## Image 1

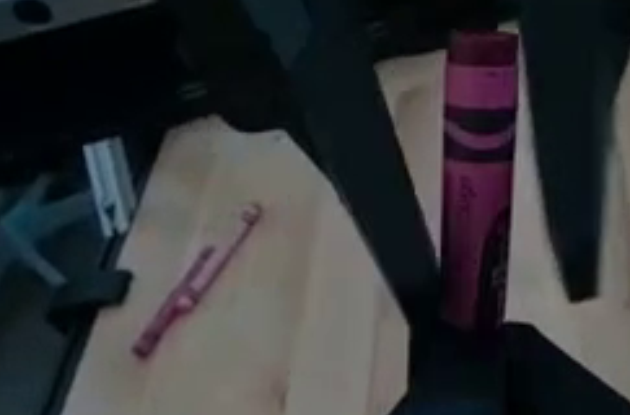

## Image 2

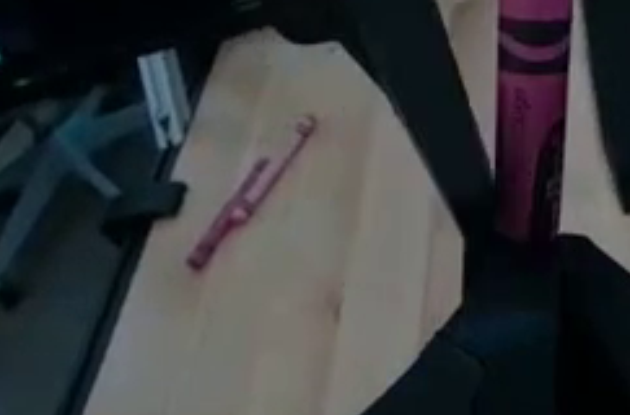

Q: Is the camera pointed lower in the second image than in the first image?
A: yes
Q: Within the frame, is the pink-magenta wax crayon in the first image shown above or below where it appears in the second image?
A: below
